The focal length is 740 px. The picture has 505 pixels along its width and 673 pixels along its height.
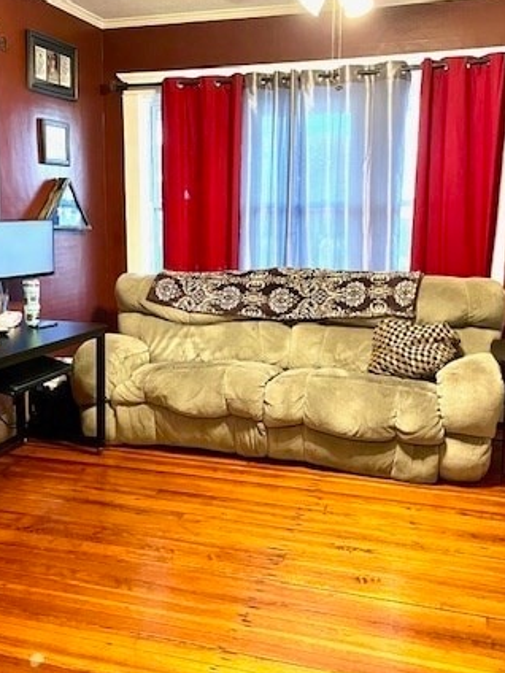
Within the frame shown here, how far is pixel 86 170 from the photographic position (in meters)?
4.72

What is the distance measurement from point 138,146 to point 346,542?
3056 millimetres

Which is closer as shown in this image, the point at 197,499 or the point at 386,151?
the point at 197,499

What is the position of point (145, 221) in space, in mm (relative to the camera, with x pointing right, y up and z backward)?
(-730, 784, -4973)

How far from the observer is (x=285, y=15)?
4.51 metres

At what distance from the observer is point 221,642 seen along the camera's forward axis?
2.24m

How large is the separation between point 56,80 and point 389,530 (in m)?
3.13

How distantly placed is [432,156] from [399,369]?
4.40 ft

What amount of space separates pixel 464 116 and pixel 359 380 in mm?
1714

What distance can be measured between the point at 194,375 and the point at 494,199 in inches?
79.1

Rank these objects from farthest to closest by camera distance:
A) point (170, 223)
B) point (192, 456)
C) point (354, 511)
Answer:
point (170, 223) > point (192, 456) > point (354, 511)

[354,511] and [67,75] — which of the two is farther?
[67,75]

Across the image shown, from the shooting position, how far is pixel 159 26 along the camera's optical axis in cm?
470

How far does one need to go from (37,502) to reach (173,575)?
3.04 ft

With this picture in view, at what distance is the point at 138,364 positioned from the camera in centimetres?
407

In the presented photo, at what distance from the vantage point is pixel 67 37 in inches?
174

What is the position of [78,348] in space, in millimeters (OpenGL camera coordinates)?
(-1009, -69, -4228)

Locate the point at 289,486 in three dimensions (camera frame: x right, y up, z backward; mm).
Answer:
(174, -710, -3530)

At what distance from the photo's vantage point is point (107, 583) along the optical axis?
2565mm

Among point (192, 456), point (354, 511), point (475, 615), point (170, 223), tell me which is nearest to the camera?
point (475, 615)

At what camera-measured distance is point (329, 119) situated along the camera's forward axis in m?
4.48

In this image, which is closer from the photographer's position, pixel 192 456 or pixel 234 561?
pixel 234 561

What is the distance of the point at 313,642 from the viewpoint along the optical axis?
7.43ft
